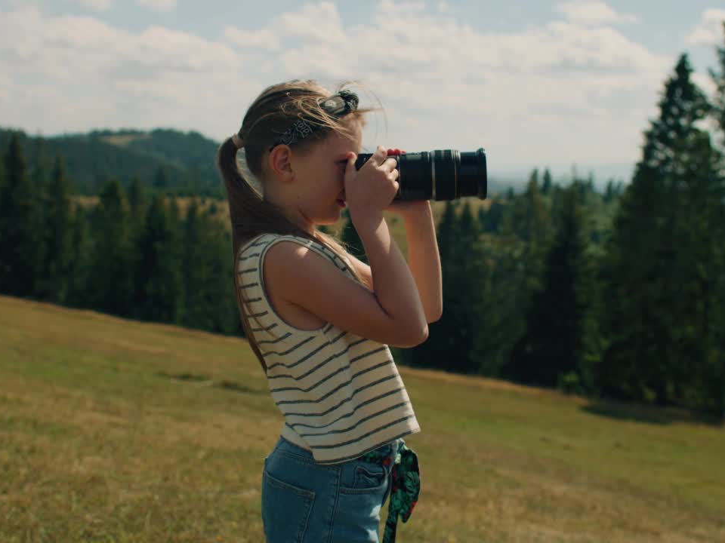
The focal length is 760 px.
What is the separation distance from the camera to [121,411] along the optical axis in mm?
12269

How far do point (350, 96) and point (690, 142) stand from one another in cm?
3576

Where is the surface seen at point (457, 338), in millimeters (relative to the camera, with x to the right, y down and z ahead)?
(6877, 4854, 55477)

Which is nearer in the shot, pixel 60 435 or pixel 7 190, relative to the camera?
pixel 60 435

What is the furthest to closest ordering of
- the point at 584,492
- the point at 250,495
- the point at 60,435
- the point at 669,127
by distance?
1. the point at 669,127
2. the point at 584,492
3. the point at 60,435
4. the point at 250,495

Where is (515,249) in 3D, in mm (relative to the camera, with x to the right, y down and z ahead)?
(12336, -1800, 61754)

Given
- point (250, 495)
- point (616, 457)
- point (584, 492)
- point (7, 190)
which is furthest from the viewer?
point (7, 190)

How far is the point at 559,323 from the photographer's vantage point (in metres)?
46.2

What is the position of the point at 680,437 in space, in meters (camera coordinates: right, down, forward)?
(10.32, 5.41, 24.98)

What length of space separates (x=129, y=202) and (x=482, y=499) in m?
71.9

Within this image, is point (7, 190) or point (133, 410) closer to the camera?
point (133, 410)

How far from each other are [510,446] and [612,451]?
12.8 feet

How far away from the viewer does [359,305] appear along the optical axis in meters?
2.18

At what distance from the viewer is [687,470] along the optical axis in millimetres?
18157

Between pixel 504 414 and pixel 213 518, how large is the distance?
1884 cm

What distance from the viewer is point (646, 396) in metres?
36.5

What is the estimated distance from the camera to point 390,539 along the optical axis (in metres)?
2.57

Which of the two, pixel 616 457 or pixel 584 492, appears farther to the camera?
pixel 616 457

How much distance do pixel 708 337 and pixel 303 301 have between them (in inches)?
1402

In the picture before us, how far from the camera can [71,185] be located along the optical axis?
6856cm

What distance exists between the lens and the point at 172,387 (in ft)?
56.7

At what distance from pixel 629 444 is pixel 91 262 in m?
57.0

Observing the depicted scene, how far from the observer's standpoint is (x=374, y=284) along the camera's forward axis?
2.19 metres
